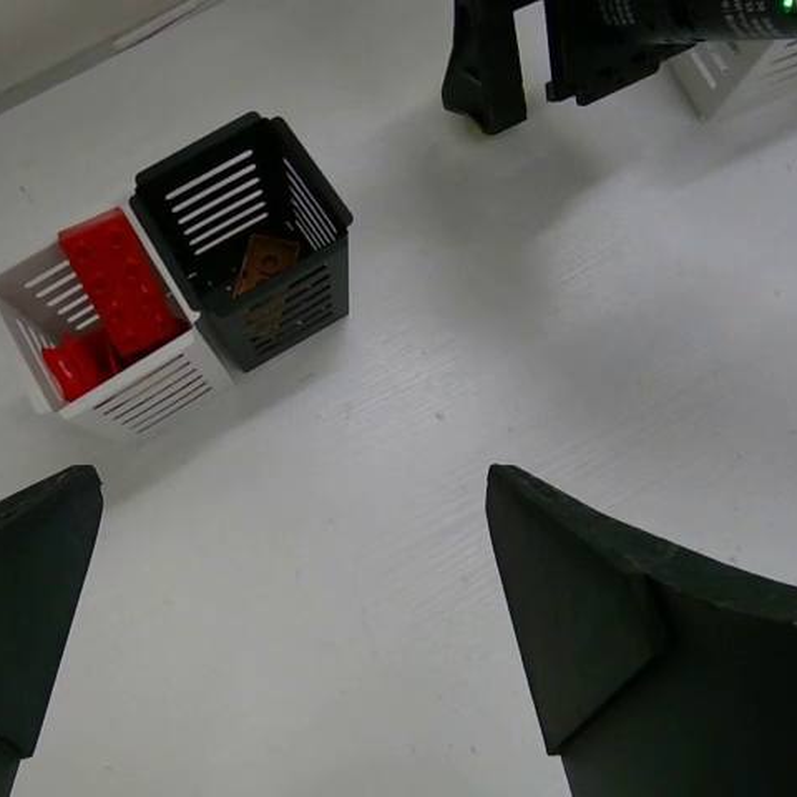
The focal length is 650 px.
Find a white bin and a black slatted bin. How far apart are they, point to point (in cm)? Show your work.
White bin: pixel (40, 299), depth ≈ 33.6 cm
Black slatted bin: pixel (244, 183), depth ≈ 35.4 cm
Offset across the image ≈ 12.4 cm
Depth offset = 35.4 - 33.6 = 1.8 cm
Straight-line distance = sqrt(offset across the image^2 + depth offset^2) = sqrt(12.4^2 + 1.8^2) = 12.5 cm
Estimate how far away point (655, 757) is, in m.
0.08
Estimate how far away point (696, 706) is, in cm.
6.8
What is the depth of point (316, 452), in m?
0.38
